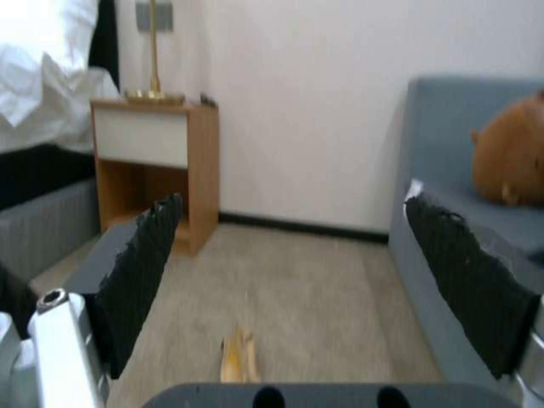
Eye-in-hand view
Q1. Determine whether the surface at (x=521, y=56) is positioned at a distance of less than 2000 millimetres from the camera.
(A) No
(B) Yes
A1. (B)

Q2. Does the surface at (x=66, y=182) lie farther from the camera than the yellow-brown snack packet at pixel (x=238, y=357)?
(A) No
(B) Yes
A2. (B)

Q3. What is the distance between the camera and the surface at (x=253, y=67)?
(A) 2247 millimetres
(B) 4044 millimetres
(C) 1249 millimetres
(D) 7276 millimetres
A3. (C)

